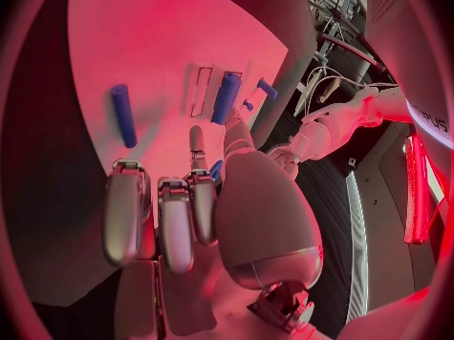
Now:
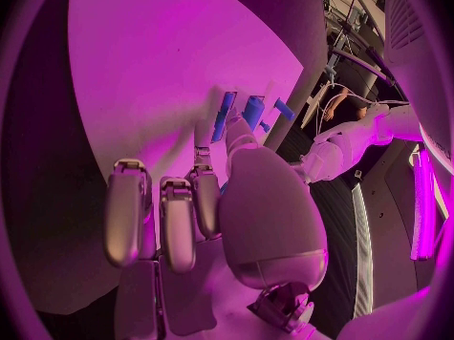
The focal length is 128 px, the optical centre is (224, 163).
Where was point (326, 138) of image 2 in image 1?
[313, 118]
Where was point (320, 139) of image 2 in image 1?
[308, 120]
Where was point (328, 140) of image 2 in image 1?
[315, 120]
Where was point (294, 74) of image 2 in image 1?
[278, 56]
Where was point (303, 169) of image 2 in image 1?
[290, 149]
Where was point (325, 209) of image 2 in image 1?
[318, 195]
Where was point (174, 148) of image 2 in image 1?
[157, 122]
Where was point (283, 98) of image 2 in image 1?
[267, 79]
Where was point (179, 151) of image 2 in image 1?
[162, 125]
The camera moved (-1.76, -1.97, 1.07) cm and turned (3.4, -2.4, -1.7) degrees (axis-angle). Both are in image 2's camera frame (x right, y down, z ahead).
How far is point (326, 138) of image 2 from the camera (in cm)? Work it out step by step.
Same point in image 1: (313, 118)
Lens distortion: too large to triangulate
Depth by eye ≈ 30.0 cm
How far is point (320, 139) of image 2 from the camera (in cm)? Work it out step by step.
Same point in image 1: (308, 120)
Lens distortion: too large to triangulate
Depth by eye ≈ 30.9 cm
